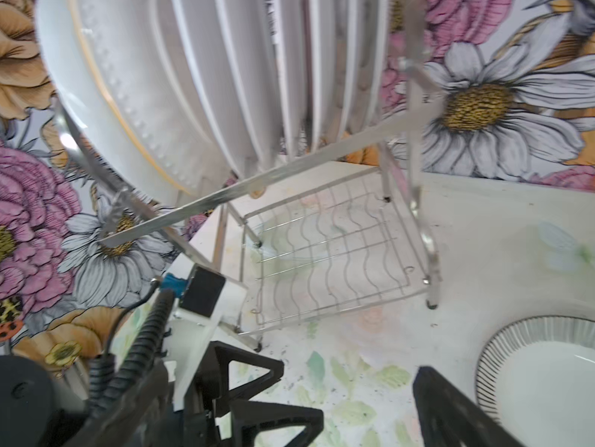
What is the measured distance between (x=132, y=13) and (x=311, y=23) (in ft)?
0.414

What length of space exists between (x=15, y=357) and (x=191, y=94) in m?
0.186

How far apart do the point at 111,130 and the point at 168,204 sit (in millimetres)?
68

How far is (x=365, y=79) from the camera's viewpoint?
0.192m

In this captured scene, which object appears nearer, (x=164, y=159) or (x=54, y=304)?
(x=164, y=159)

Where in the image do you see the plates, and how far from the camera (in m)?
(211, 97), 0.178 m

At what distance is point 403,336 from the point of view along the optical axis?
0.392 metres

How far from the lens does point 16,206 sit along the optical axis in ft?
1.519

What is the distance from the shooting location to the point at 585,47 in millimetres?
333

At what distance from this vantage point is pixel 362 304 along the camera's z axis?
0.441 metres

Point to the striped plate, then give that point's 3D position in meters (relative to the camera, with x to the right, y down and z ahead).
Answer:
[568, 384], at (0.328, 0.180, 0.304)

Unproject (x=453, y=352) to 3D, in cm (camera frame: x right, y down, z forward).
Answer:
(22.5, 17.2, 35.9)

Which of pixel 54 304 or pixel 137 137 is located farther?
pixel 54 304

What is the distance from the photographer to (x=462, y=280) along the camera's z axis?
412mm

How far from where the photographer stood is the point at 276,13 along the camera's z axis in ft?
0.527

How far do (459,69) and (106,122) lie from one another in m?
0.485

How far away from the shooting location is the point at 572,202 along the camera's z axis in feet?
1.421

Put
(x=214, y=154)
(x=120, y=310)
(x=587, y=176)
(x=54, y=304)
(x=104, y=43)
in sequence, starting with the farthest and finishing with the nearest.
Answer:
(x=120, y=310) > (x=54, y=304) > (x=587, y=176) > (x=214, y=154) > (x=104, y=43)

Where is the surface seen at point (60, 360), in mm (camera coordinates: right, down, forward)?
(-542, 291, 549)
